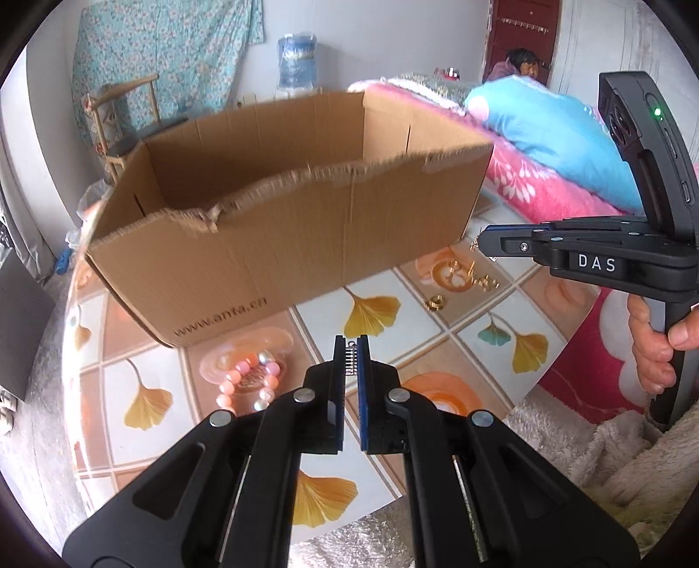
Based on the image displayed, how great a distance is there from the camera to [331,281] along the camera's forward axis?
20.9 cm

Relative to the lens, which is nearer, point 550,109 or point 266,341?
point 266,341

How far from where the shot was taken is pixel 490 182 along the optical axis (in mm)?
384

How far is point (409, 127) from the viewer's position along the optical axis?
26.5 cm

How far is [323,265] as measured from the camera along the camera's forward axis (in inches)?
7.51

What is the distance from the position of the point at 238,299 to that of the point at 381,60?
2.338 meters

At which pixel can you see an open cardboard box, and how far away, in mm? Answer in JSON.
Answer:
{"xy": [279, 244], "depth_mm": 157}

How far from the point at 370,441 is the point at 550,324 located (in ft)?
0.738

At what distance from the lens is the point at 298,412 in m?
0.071

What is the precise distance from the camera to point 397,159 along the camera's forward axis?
0.490 ft

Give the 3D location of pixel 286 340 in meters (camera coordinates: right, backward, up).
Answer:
(-0.048, -0.190, -0.045)

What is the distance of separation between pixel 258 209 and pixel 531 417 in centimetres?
25.7

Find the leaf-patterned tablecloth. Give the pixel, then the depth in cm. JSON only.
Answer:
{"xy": [375, 310], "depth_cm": 20.9}

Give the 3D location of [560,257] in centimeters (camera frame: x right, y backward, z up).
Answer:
(9.6, -9.6, 1.0)

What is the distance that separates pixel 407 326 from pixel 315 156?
0.271 metres

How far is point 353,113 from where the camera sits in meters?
0.322

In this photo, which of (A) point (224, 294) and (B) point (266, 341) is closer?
(A) point (224, 294)

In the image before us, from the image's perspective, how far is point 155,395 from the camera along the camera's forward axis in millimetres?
149

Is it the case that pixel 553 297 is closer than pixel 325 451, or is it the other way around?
pixel 325 451
